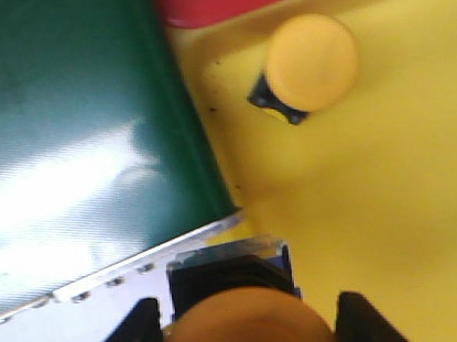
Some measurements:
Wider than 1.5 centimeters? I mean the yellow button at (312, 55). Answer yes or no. yes
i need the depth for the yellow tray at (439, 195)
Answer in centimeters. around 30.1 centimeters
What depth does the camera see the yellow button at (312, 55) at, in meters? around 0.215 meters
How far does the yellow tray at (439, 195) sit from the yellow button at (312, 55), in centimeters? around 13.1 centimeters
